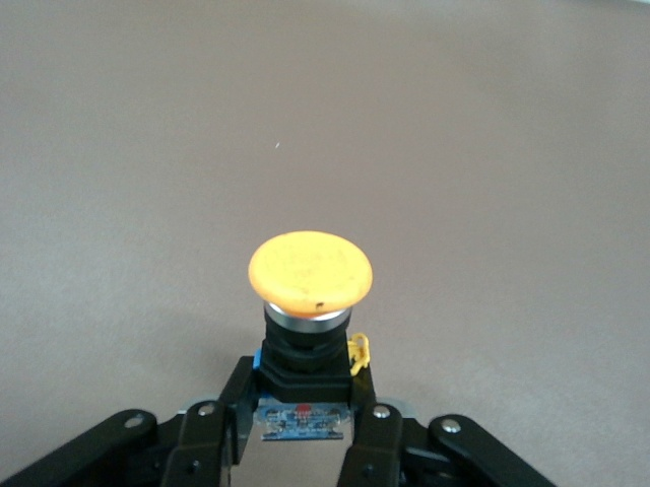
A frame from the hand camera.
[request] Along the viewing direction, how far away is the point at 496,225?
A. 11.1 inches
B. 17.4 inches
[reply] A
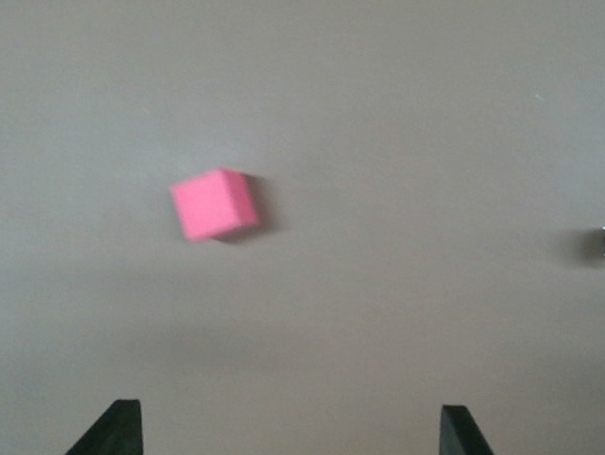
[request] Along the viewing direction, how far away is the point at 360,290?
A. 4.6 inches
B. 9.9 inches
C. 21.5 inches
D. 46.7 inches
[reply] C
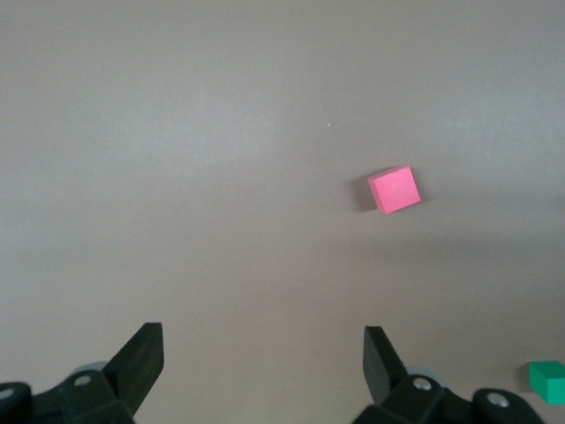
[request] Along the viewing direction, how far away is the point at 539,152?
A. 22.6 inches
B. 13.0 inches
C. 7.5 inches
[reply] A
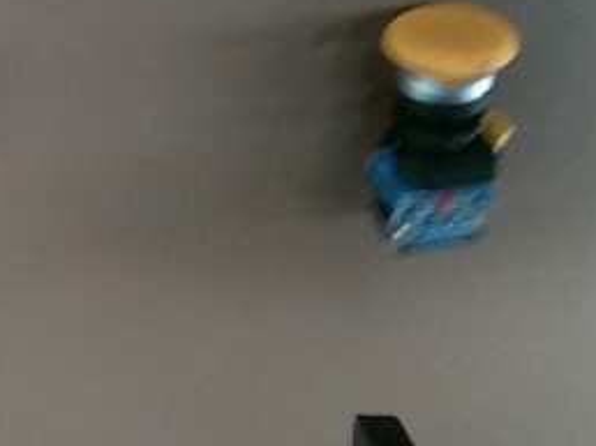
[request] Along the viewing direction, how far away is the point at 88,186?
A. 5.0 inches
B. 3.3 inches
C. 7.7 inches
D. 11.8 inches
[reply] D
